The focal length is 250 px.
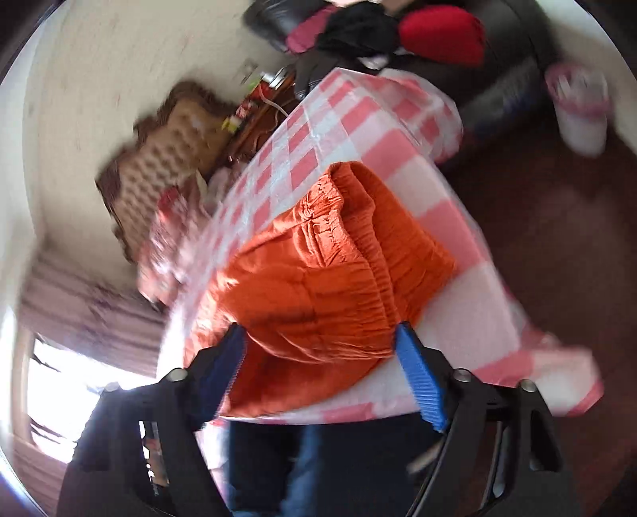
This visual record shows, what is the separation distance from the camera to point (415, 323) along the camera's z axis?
0.14 metres

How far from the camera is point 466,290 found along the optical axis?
11.7 centimetres

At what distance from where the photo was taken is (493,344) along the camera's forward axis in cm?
9.6

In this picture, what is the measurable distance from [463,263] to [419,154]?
10.1 cm

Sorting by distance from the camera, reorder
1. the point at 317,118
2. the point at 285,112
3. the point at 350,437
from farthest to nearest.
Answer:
the point at 285,112 > the point at 317,118 > the point at 350,437

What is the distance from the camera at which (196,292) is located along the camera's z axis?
0.61 meters

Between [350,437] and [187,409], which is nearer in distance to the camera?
[187,409]

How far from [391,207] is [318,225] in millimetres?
48

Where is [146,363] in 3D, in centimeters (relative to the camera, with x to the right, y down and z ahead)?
(-204.4, 116.6, 219.6)

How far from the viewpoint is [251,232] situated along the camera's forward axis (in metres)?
0.39

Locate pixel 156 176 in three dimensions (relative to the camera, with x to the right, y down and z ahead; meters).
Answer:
(-1.281, -0.688, 1.524)

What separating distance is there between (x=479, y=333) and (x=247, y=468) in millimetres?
490

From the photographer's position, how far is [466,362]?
4.09 inches

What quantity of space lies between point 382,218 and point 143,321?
10.521 feet

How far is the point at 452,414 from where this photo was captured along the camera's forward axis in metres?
0.06

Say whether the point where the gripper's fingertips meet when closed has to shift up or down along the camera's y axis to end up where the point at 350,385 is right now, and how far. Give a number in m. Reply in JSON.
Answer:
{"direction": "down", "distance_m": 0.047}

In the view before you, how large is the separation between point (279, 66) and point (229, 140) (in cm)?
60.1

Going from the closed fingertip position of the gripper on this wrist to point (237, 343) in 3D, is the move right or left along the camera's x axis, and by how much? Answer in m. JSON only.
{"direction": "left", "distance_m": 0.037}

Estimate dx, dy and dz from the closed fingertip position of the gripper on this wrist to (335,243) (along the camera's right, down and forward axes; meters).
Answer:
(0.007, -0.048, 0.010)

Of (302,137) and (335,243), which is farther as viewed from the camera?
(302,137)

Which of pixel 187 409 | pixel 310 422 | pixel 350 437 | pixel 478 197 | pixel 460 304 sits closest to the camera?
pixel 187 409

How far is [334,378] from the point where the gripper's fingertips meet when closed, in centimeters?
5.2

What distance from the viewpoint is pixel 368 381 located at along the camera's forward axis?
5.80 inches

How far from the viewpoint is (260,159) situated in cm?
51.1

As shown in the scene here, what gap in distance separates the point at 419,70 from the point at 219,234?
0.67m

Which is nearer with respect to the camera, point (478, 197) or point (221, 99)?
point (478, 197)

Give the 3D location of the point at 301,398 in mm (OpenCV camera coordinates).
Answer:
(-15, 105, 172)
